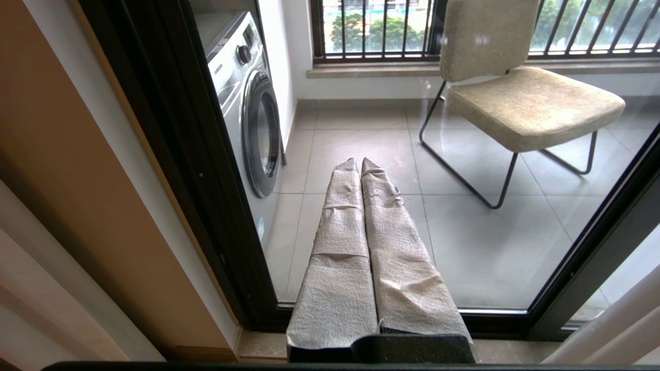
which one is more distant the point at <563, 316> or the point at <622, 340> The point at <563, 316>
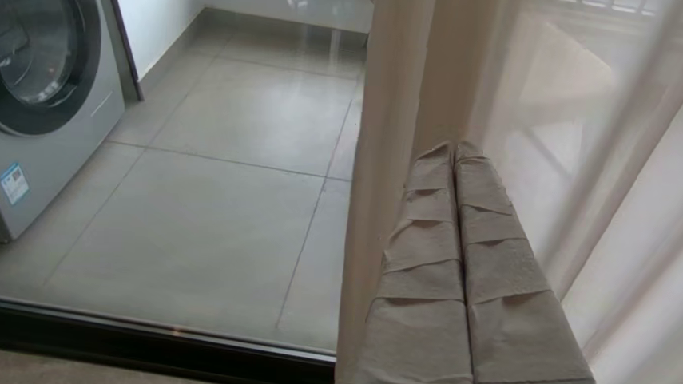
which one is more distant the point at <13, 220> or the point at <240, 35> The point at <240, 35>
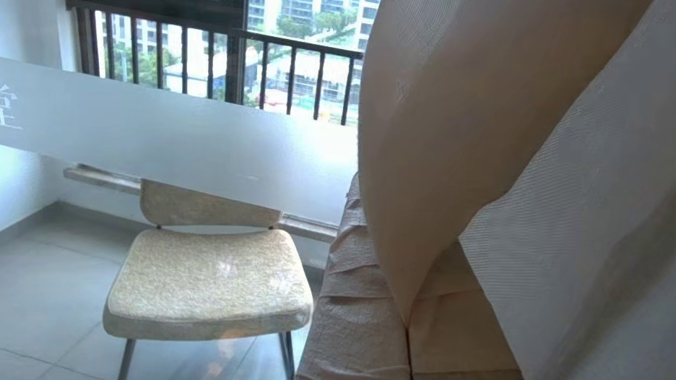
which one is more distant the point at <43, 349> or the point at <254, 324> The point at <43, 349>
